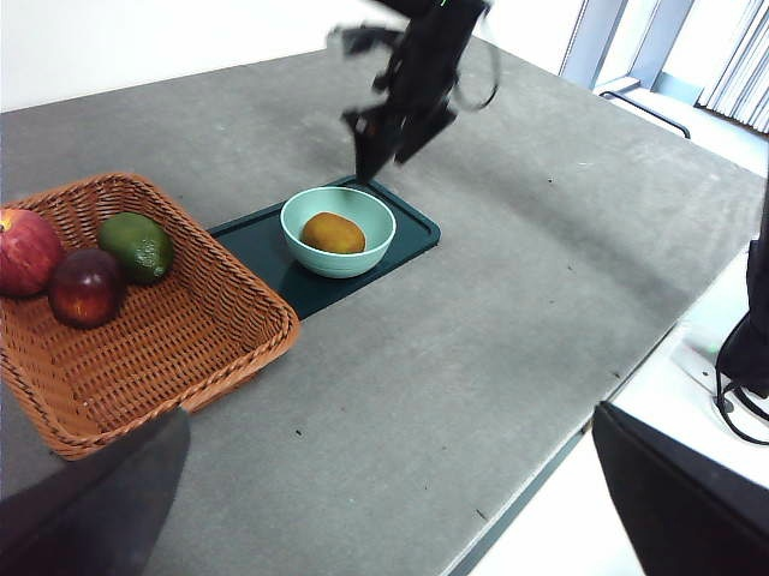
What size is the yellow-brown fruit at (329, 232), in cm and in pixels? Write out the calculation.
True span ≈ 6.5 cm
Opposite edges: (304, 227), (364, 239)
Span in pixels = sqrt((364 - 304)^2 + (239 - 227)^2) = 61 px
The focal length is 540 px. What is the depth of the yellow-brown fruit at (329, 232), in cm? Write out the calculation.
Distance from the camera = focal length * true span / span in pixels = 540 * 6.5 / 61 = 57.5 cm
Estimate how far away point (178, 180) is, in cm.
67.4
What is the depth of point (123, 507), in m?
0.10
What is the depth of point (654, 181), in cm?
85.9
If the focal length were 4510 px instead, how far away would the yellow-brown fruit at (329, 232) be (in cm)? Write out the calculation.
Distance from the camera = focal length * true span / span in pixels = 4510 * 6.5 / 61 = 480.6 cm
